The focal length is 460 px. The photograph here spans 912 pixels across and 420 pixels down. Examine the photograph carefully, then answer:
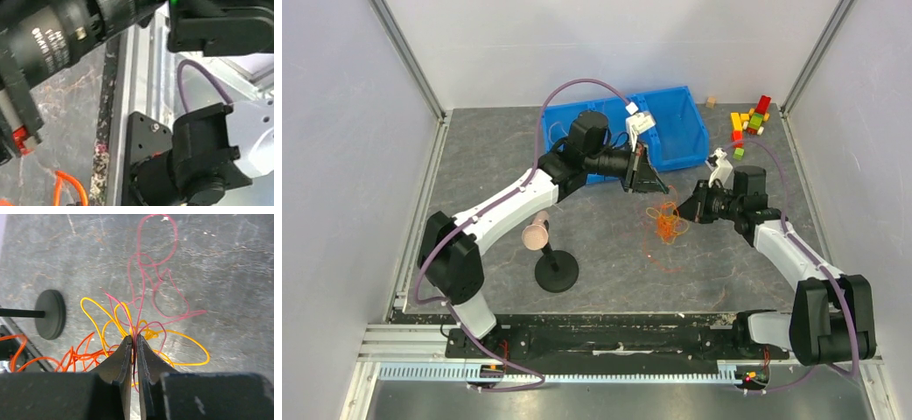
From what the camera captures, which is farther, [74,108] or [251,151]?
[74,108]

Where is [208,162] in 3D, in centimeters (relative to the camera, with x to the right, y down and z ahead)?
(6.6, 5.7, 44.1)

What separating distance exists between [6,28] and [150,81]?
436 millimetres

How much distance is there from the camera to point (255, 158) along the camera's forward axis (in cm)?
42.7

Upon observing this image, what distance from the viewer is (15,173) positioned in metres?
0.451

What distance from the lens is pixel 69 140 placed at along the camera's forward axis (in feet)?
1.697

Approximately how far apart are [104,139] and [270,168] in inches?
8.13

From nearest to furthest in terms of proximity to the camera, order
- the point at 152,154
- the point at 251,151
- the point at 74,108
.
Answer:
the point at 251,151 → the point at 74,108 → the point at 152,154

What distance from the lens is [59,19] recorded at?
24.3cm

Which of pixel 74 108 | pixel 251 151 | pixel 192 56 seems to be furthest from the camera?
pixel 192 56

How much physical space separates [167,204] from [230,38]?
290 mm

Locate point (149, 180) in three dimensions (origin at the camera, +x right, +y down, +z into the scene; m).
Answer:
(0.013, 0.087, 0.515)

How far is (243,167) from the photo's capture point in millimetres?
435

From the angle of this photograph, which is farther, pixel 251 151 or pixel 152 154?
pixel 152 154

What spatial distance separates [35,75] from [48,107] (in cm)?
27.4

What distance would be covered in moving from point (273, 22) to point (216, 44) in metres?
0.031

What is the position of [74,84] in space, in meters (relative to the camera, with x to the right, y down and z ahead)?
(-0.077, -0.022, 0.563)

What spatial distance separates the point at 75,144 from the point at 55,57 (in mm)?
282

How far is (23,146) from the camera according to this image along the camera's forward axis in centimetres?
25.5

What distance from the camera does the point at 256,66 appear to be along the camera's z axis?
845mm

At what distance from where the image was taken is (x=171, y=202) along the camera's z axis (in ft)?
1.668

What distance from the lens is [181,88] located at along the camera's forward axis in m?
0.693
